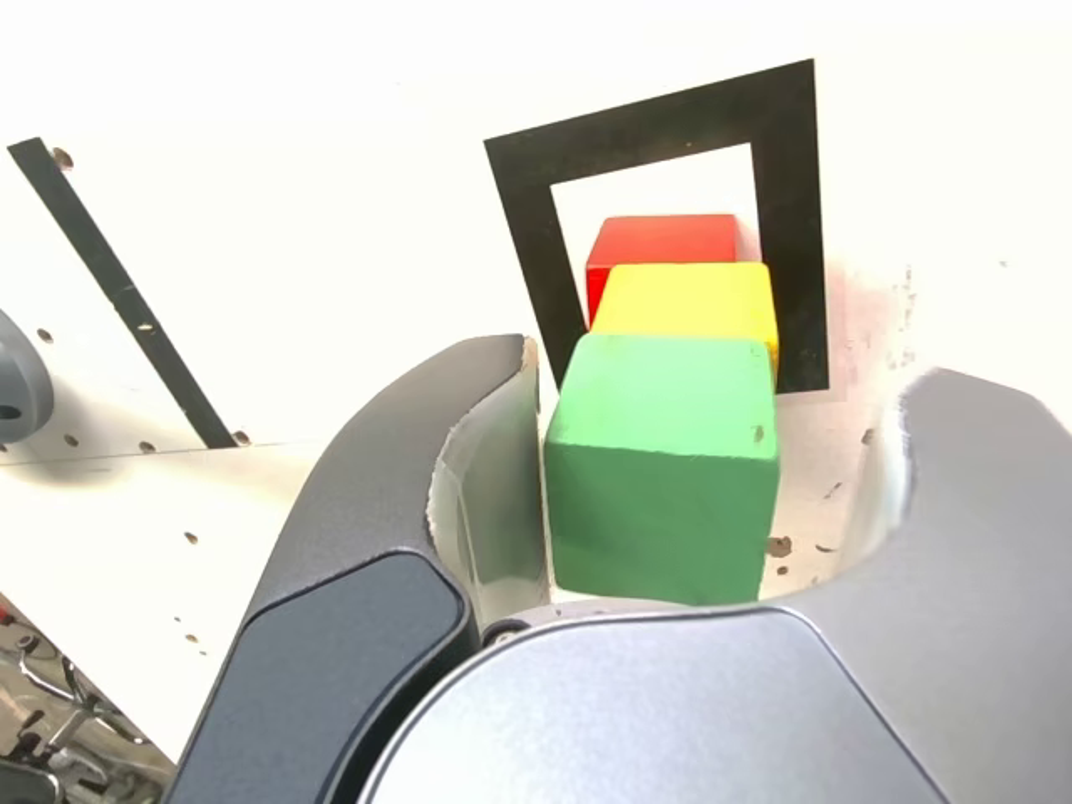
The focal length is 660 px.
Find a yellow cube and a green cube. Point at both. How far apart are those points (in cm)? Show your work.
Yellow cube: pixel (682, 300), depth ≈ 15.3 cm
Green cube: pixel (660, 448), depth ≈ 10.4 cm
Difference in the image plane ≈ 3.4 cm
Depth difference = 15.3 − 10.4 = 4.9 cm
Straight-line distance = √(difference in the image plane² + depth difference²) = √(3.4² + 4.9²) = 6.0 cm
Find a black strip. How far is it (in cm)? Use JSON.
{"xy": [30, 154], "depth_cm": 25.1}
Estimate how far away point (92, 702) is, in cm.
218.9
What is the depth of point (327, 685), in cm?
6.2
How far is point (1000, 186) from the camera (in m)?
0.179
